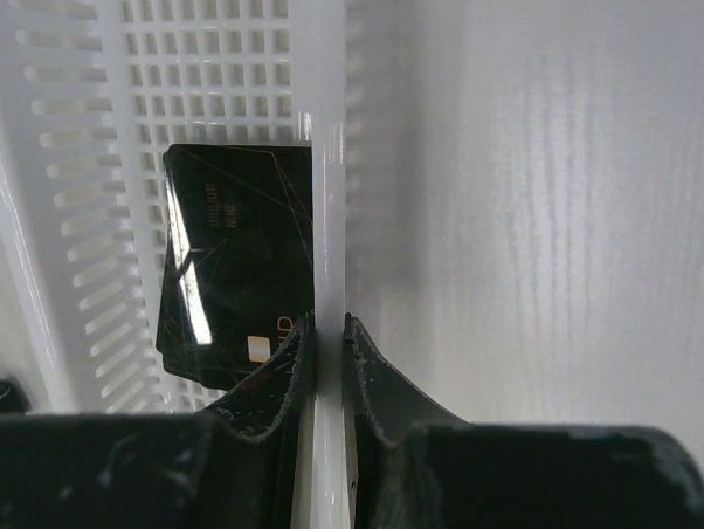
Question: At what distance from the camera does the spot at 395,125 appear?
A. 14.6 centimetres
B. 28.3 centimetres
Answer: A.

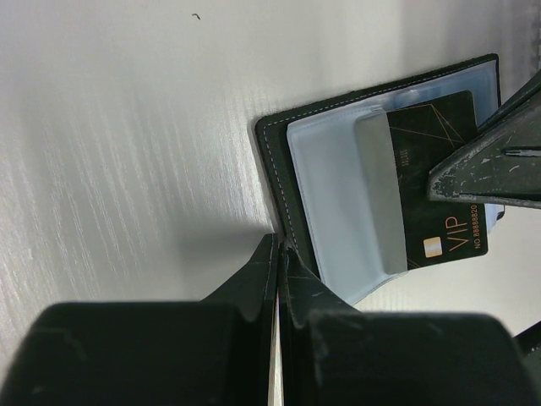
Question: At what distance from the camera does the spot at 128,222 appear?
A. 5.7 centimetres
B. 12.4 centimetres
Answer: B.

